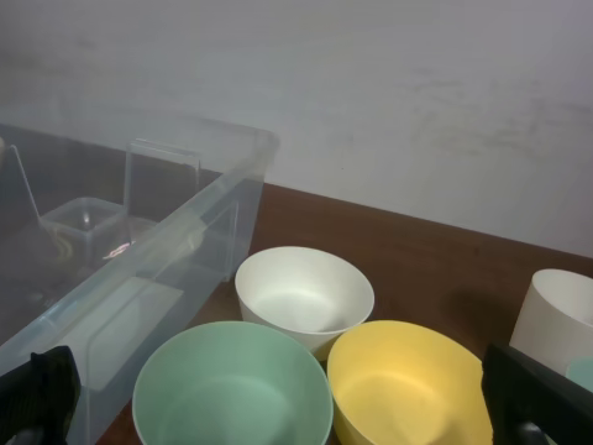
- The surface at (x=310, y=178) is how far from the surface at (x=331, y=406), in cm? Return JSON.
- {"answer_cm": 43.2}
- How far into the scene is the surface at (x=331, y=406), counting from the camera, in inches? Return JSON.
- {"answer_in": 9.5}
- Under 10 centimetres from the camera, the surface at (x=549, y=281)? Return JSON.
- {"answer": false}
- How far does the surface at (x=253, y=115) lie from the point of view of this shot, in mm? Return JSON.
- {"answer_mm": 614}
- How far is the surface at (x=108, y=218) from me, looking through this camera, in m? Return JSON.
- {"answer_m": 0.474}
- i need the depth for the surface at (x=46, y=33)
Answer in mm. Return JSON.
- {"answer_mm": 642}
